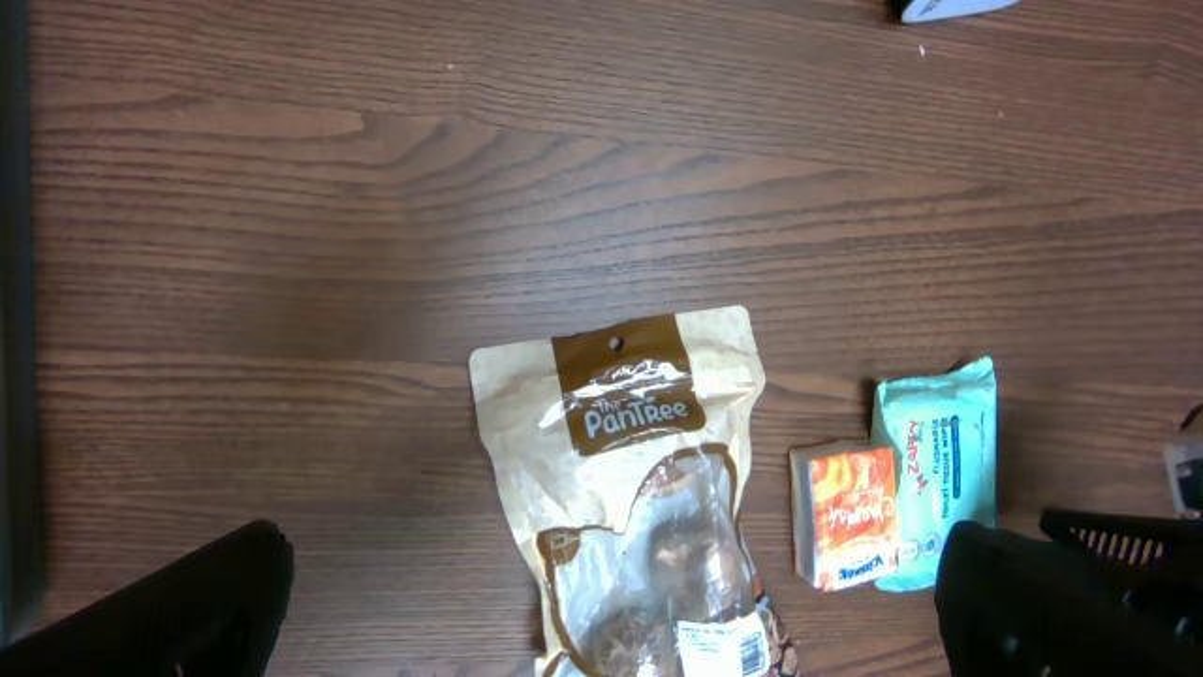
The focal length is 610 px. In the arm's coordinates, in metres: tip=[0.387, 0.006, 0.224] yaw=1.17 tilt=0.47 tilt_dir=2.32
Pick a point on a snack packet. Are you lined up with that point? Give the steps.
Snack packet: at (611, 405)
Going straight down, the gripper lands at: (513, 392)
Gap right in the image ~ 0.049 m
Gap up in the image ~ -0.005 m
Image right, in the arm's axes = (cos(yaw), sin(yaw)) = (cos(1.17), sin(1.17)) = (0.390, 0.921)
Image up, in the arm's axes = (-sin(yaw), cos(yaw)) = (-0.921, 0.390)
Move = gap right * image right + gap up * image up = 0.049 * (0.390, 0.921) + (-0.005) * (-0.921, 0.390) = (0.024, 0.043) m
New position = tip + move = (0.387, 0.006) + (0.024, 0.043) = (0.411, 0.049) m
Length of the move = sqrt(0.024**2 + 0.043**2) = 0.049 m
Lined up (within 0.02 m)? 0.049 >= 0.02, so no
